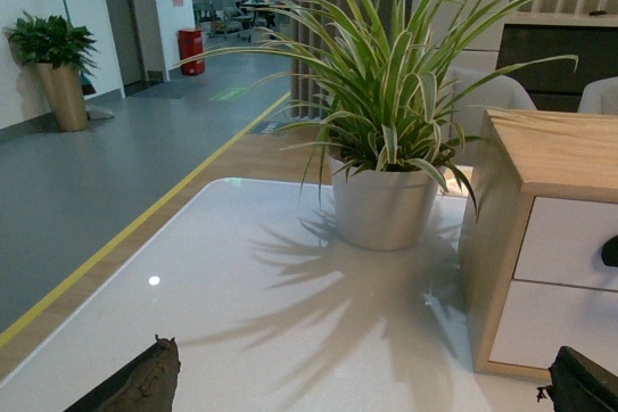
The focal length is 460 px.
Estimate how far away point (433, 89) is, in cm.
42.7
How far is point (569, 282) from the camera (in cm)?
38.5
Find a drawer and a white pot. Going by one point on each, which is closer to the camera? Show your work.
Drawer: at (570, 239), depth ≈ 36.5 cm
White pot: at (382, 205), depth ≈ 61.7 cm
Depths: 36.5 < 61.7
Closer to the camera: drawer
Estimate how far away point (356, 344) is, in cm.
50.4
